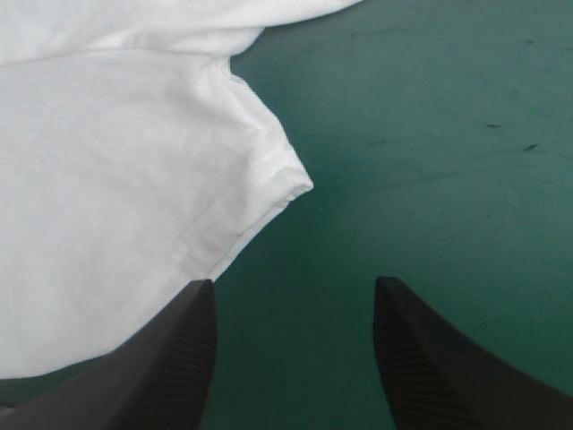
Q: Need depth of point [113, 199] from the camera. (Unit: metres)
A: About 0.173 m
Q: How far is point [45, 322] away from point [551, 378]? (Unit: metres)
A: About 0.228 m
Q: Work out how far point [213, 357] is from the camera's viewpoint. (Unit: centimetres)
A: About 11.8 cm
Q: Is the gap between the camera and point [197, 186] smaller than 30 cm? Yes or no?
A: Yes
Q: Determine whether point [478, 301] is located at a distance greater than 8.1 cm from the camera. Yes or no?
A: Yes
